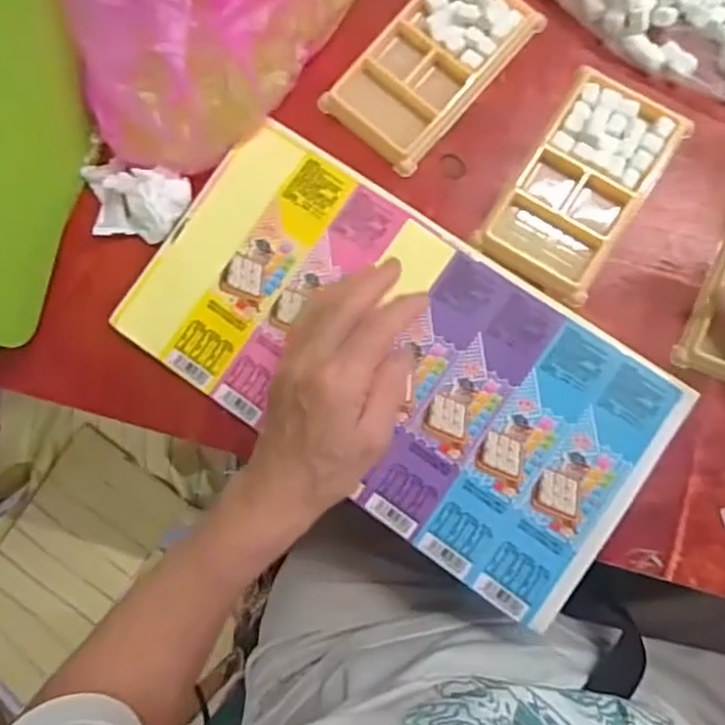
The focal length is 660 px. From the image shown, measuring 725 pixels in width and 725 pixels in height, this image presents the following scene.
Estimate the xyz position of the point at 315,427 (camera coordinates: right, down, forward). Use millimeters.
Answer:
(-23, 33, 332)

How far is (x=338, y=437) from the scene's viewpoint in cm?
33.1

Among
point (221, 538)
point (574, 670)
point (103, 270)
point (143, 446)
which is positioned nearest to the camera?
point (221, 538)

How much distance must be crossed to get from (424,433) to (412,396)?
2.5 cm

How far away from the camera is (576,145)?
1.368ft

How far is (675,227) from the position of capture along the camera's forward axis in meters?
0.415

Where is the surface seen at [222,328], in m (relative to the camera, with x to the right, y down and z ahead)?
(-0.092, -0.023, 0.435)

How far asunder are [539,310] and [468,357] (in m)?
0.054

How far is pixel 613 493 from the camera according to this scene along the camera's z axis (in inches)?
15.55

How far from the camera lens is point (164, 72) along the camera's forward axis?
1.317 ft

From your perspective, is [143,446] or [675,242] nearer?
[675,242]

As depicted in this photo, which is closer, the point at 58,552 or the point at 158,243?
the point at 158,243

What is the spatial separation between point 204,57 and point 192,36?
0.045ft

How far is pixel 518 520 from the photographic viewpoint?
0.403m

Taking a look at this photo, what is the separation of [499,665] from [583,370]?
7.51 inches

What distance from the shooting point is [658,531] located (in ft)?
1.311

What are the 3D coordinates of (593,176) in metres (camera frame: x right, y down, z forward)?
(0.145, -0.117, 0.415)

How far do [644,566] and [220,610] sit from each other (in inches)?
9.89

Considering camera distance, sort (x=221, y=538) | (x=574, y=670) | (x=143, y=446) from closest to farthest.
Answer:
(x=221, y=538)
(x=574, y=670)
(x=143, y=446)

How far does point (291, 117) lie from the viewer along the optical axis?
446 millimetres

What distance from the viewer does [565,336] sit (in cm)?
41.4

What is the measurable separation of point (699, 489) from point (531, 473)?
100 millimetres
